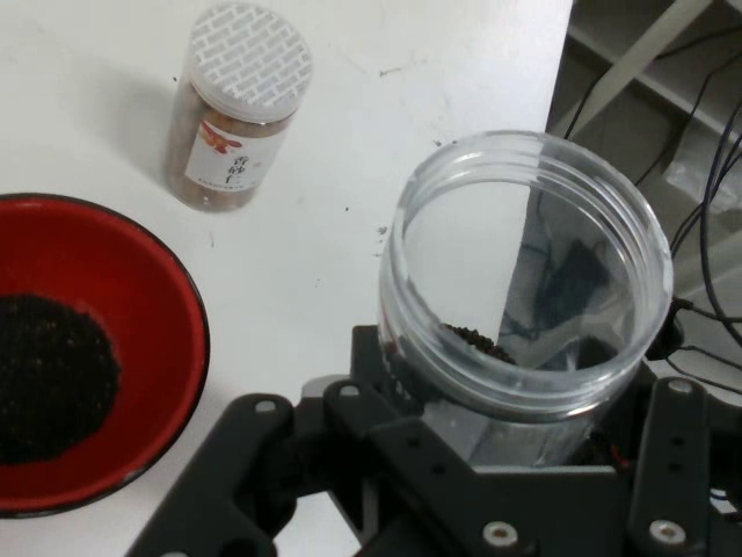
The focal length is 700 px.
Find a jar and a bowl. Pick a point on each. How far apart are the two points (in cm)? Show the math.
Jar: at (246, 76), depth ≈ 35.7 cm
Bowl: at (73, 252), depth ≈ 37.6 cm
Gap in the image plane ≈ 13.0 cm
Depth gap = 37.6 - 35.7 = 1.9 cm
Straight-line distance = √(gap in the image plane² + depth gap²) = √(13.0² + 1.9²) = 13.1 cm
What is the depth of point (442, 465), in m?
0.109
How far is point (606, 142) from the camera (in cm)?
147.0
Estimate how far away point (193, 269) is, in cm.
43.4
